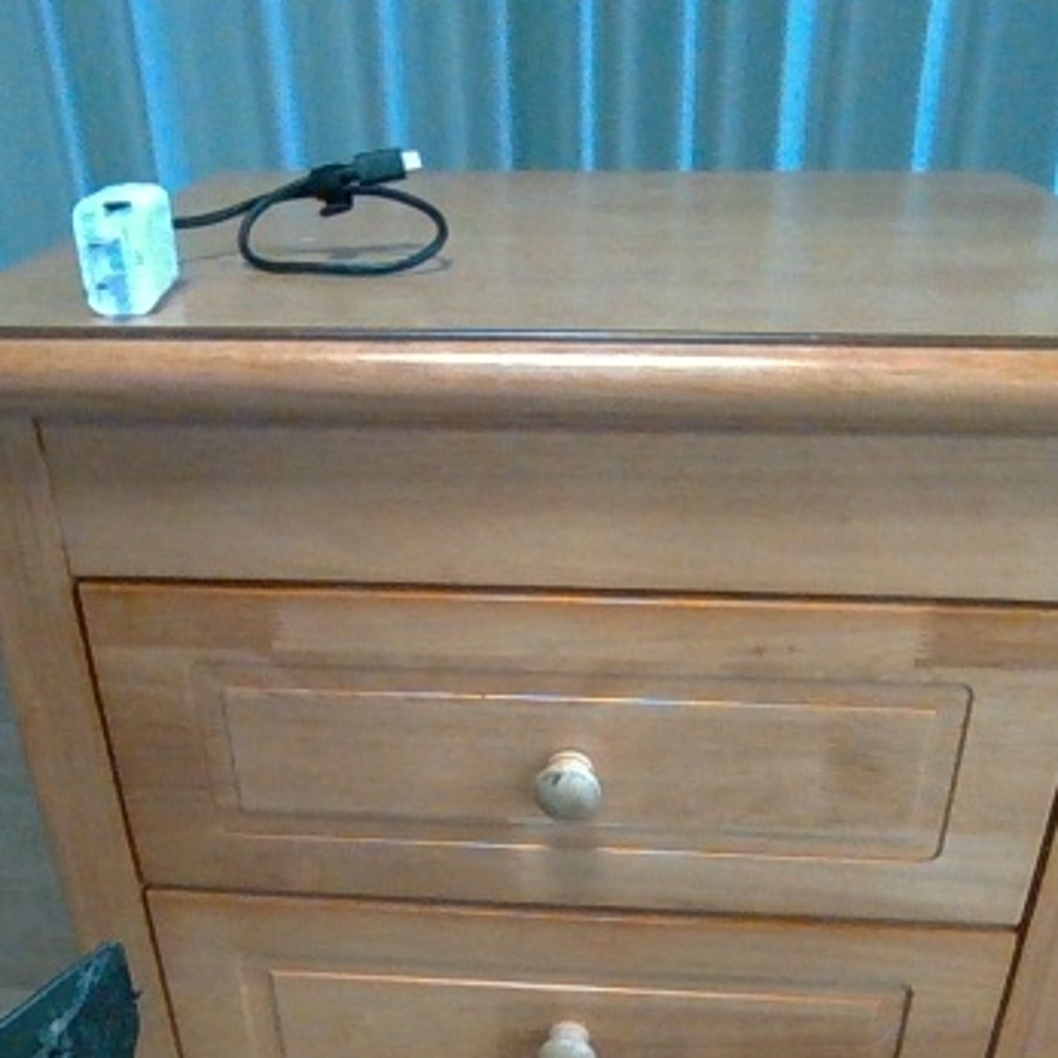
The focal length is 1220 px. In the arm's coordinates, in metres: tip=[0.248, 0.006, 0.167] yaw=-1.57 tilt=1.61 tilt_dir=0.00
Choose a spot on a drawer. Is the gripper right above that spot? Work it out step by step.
Drawer: at (794, 760)
Spot straight below the gripper: below the picture
Error right in the picture ≈ 0.094 m
Error up in the picture ≈ 0.324 m
Picture right, in the arm's axes = (cos(yaw), sin(yaw)) = (cos(-1.57), sin(-1.57)) = (0.001, -1.000)
Picture up, in the arm's axes = (-sin(yaw), cos(yaw)) = (1.000, 0.001)
Move = error right · picture right + error up · picture up = 0.094 · (0.001, -1.000) + 0.324 · (1.000, 0.001) = (0.324, -0.094) m
Goal = tip + move = (0.248, 0.006) + (0.324, -0.094) = (0.572, -0.088) m
Length of the move = √(0.324² + (-0.094)²) = 0.337 m
Lined up (within 0.02 m)? 0.337 ≥ 0.02, so no
